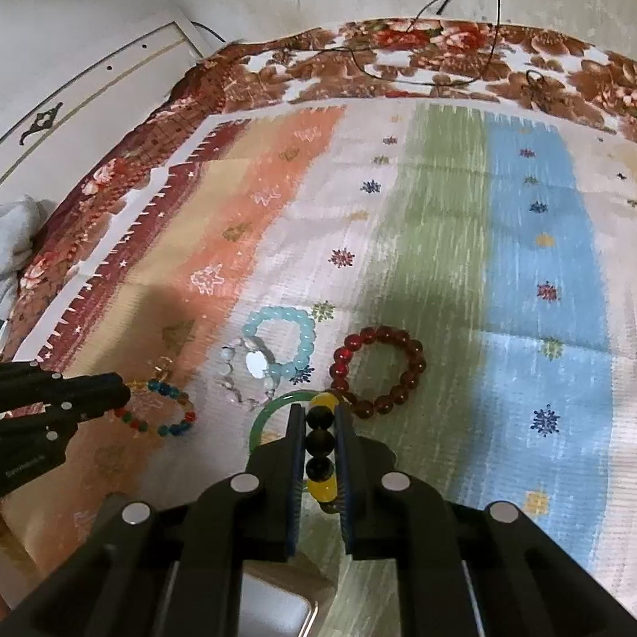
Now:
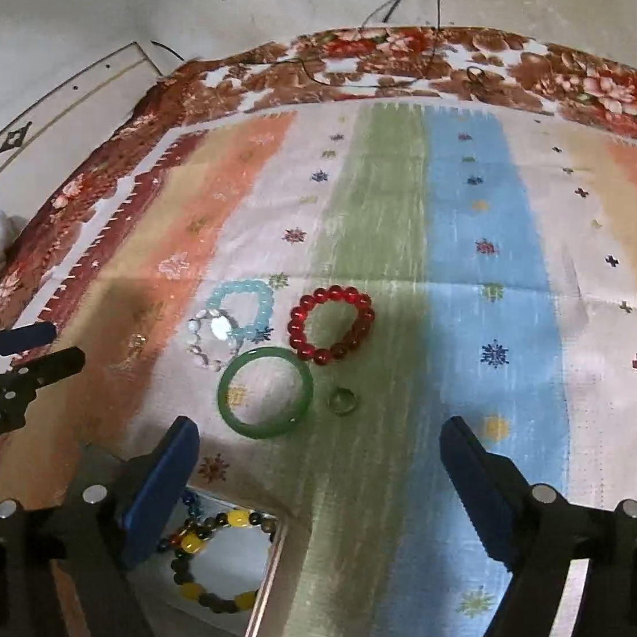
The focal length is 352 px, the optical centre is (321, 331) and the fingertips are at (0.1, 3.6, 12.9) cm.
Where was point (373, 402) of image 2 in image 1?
[415, 467]
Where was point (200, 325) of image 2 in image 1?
[234, 355]
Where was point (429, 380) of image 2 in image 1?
[476, 446]
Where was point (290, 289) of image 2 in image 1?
[334, 323]
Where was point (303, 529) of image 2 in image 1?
[329, 588]
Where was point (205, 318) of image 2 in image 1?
[240, 347]
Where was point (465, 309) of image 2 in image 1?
[522, 366]
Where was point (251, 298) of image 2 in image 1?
[291, 328]
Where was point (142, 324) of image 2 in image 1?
[171, 344]
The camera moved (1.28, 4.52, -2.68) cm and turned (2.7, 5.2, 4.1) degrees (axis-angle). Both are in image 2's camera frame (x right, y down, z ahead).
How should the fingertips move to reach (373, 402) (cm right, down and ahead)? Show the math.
Match in image 1: (415, 467)
Lens distortion: too large to triangulate
Depth ~ 24.2 cm
Right of the camera ~ 3.7 cm
Down from the camera ~ 5.0 cm
Offset = (right, down, depth) - fingertips = (3.7, 5.0, 24.2) - (0.1, 3.6, 12.9) = (3.6, 1.4, 11.3) cm
Between the fingers? no
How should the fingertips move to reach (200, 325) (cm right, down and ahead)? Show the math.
Match in image 1: (234, 355)
Lens distortion: small
With the camera's turn undone = (234, 355) rotated by (-2.7, -5.2, -4.1) degrees = (201, 380)
Parallax in y = 380 - 325 = 55 px
Pixels from centre = 380 - 331 = 49 px
Depth = (focal length * move down - pixels from centre * move ahead) / parallax = (352 * 4.52 - 49 * (-2.68)) / 55 = (1591.04 - (-131.32)) / 55 = 1722.36 / 55 = 31.3 cm
Right of the camera ~ -11.2 cm
Down from the camera ~ -0.5 cm
Offset = (right, down, depth) - fingertips = (-11.2, -0.5, 31.3) - (0.1, 3.6, 12.9) = (-11.3, -4.1, 18.4) cm
Between the fingers? no
